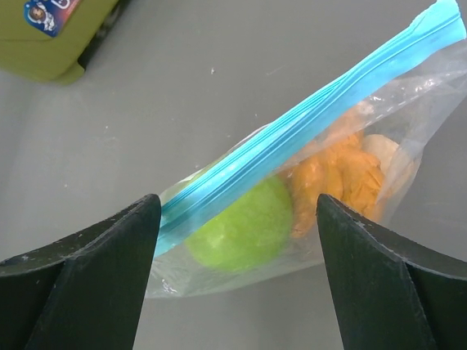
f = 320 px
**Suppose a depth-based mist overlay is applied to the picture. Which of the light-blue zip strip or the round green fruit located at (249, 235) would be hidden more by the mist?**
the round green fruit

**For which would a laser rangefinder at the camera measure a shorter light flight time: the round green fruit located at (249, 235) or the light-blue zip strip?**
the light-blue zip strip

